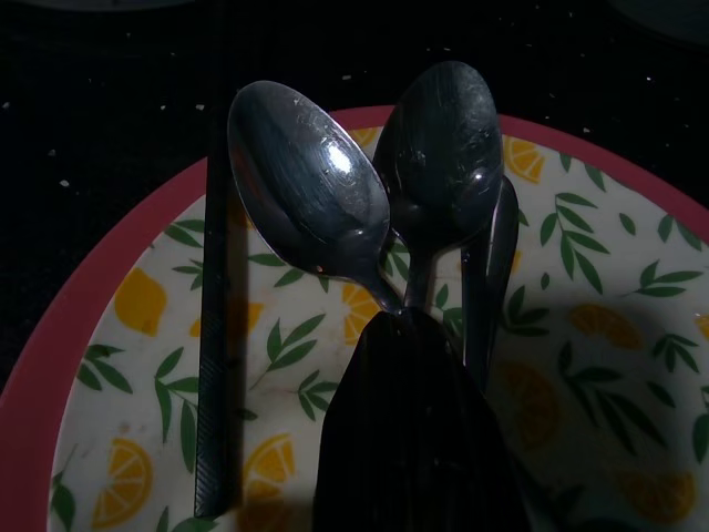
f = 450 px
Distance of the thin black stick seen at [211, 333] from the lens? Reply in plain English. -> It's about 11.6cm away.
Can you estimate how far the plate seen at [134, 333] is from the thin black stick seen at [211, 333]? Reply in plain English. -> Approximately 2.2cm.
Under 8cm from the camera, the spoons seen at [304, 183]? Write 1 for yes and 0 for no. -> 0
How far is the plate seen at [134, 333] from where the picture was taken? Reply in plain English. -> It's 11.9cm away.
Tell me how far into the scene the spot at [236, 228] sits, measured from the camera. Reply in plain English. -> Its depth is about 13.9cm.
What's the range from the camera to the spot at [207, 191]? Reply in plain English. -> It's 13.9cm away.
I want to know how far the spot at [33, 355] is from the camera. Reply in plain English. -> Estimated at 11.2cm.
